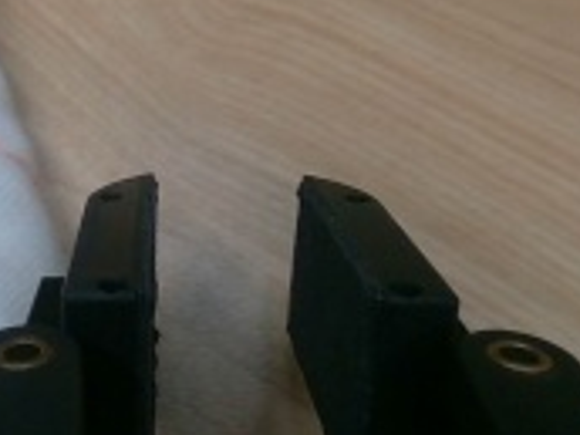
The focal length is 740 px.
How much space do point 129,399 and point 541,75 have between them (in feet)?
0.35

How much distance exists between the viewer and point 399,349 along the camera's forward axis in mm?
75

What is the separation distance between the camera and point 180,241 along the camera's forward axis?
11.9 centimetres

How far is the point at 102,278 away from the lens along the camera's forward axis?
72 millimetres

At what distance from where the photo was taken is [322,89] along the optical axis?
0.14 meters

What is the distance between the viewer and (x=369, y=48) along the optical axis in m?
0.14

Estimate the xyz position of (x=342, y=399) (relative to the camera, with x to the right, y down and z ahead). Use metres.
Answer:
(0.005, 0.019, 0.081)

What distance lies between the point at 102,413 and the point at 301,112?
0.252 ft

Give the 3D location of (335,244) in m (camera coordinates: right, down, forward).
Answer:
(0.005, 0.003, 0.084)

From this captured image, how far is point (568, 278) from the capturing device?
0.415 ft

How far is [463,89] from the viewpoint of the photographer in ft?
0.47

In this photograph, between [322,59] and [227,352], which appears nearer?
[227,352]

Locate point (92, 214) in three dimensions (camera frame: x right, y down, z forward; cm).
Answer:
(-2.4, 0.0, 8.5)

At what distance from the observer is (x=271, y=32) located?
0.14 meters

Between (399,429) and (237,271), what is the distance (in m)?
0.05

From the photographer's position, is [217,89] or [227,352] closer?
[227,352]

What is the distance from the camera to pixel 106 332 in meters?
0.07

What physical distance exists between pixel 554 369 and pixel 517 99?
0.266ft

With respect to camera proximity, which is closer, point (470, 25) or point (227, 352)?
point (227, 352)

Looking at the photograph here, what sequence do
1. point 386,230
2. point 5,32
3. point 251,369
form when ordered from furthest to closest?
point 5,32 > point 251,369 > point 386,230

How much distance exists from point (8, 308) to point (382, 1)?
98mm

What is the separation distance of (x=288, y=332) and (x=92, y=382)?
4.7cm

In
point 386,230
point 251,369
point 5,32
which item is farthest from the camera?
point 5,32
